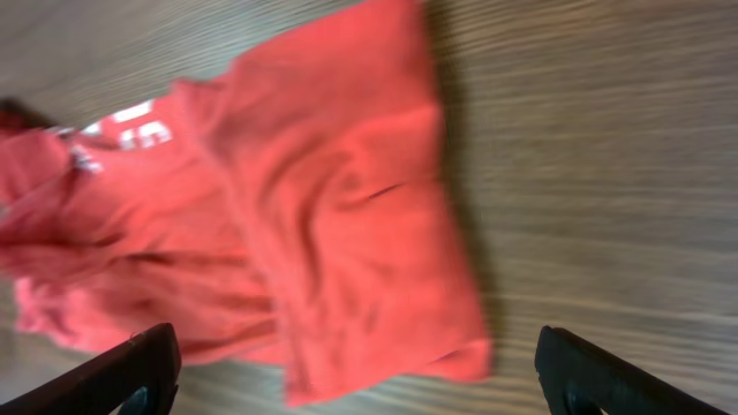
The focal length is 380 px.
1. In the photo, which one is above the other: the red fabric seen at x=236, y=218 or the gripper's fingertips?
the red fabric seen at x=236, y=218
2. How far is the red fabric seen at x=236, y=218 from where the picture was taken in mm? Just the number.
239
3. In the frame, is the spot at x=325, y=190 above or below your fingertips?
above
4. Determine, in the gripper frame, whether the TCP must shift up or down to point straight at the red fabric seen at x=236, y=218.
down
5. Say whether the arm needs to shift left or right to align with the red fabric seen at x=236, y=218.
left
